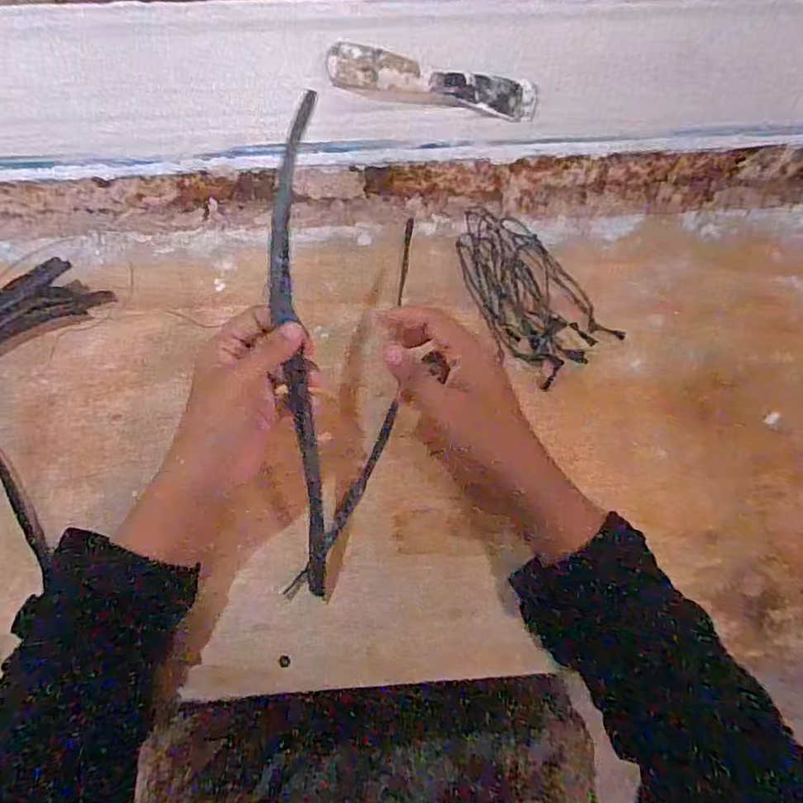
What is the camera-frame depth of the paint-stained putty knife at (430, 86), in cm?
47.0
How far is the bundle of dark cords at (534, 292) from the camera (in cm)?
48.2
